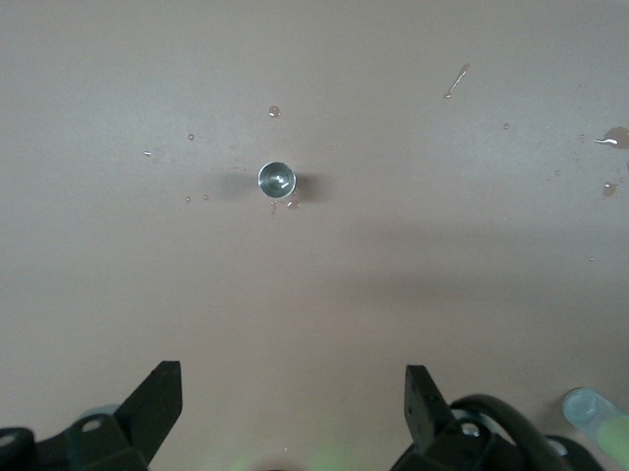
**Question:** How far are the spot at pixel column 498, row 359 and the spot at pixel column 216, row 391 from each other? Use centimeters.
**Answer:** Estimated: 49.9 cm.

**Question:** Work out how far the spot at pixel column 312, row 290 is from the camera's viewpoint. Use centimeters.
**Answer:** About 63.6 cm from the camera.

**Question:** For this image, determine the depth of the spot at pixel column 216, row 391. Use centimeters.
**Answer:** The depth is 65.9 cm.

